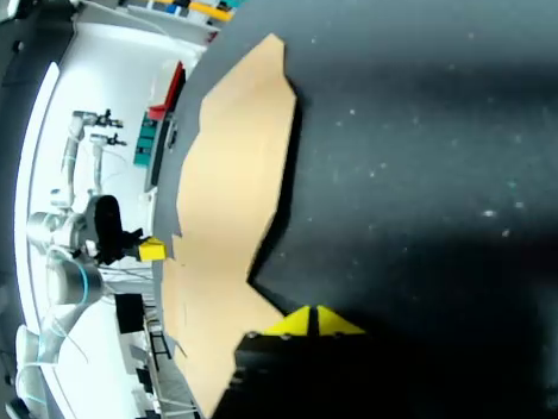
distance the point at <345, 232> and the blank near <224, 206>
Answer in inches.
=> Between the point at <345, 232> and the blank near <224, 206>, the distance is 4.8in.
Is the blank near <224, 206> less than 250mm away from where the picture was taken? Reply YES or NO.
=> YES.
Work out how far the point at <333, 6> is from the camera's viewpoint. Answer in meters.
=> In this image, the depth of the point at <333, 6> is roughly 0.117m.
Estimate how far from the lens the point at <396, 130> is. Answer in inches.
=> Looking through the camera, the point at <396, 130> is about 3.1in away.
